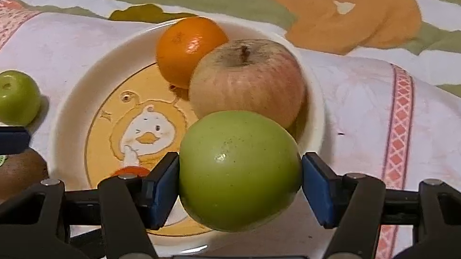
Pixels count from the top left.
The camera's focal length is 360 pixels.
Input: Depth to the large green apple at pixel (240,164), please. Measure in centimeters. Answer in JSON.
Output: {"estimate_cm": 11.9}
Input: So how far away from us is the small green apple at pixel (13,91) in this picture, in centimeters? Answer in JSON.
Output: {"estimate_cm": 27.0}
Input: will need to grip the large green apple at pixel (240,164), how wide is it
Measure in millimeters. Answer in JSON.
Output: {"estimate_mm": 44}
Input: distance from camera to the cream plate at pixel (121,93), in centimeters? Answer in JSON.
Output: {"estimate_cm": 29.6}
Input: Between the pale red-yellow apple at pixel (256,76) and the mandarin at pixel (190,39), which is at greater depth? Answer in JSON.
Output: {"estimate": "mandarin"}
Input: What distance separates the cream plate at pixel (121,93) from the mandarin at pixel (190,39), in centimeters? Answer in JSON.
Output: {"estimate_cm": 8.4}
